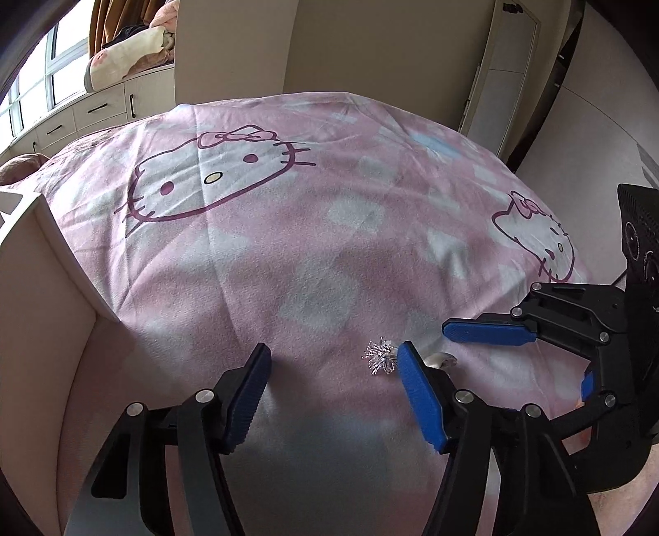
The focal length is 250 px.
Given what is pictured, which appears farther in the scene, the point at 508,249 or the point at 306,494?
the point at 508,249

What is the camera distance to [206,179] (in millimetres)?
168

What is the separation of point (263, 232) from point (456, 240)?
142mm

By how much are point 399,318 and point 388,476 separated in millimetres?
86

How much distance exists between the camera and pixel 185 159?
0.591 feet

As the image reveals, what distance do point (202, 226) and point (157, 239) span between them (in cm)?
3.4

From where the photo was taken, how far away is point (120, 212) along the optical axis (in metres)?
0.14

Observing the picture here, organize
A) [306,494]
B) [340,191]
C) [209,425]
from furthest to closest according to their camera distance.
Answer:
1. [340,191]
2. [306,494]
3. [209,425]

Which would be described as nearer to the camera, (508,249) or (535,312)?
(535,312)

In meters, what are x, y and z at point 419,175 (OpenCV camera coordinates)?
(0.086, -0.108, 0.224)

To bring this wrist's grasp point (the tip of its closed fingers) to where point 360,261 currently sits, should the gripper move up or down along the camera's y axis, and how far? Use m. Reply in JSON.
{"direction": "up", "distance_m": 0.049}

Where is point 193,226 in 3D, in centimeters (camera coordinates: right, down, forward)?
(-9.2, -3.8, 14.7)

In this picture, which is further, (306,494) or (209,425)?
(306,494)

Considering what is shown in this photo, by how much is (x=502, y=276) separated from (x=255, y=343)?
0.18 meters

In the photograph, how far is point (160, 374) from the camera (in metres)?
0.10

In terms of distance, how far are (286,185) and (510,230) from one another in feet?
0.73

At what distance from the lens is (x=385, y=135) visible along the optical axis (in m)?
0.28

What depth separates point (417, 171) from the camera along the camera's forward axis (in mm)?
226

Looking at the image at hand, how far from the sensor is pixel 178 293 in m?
0.13

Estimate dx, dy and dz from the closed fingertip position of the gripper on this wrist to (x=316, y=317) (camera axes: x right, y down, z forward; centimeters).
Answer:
(-0.8, -1.8, 0.1)

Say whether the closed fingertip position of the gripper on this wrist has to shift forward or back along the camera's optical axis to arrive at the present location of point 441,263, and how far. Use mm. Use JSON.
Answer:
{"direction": "forward", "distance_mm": 31}

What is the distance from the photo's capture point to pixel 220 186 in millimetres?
166

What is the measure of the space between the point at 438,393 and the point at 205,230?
0.511 feet

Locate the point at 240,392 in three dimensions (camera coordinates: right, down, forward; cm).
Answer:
(-3.2, 3.7, 7.8)

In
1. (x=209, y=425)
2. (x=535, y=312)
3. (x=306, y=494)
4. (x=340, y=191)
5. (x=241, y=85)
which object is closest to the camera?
(x=209, y=425)

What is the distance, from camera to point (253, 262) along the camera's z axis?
14.0cm

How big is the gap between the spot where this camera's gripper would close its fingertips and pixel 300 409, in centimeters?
3.6
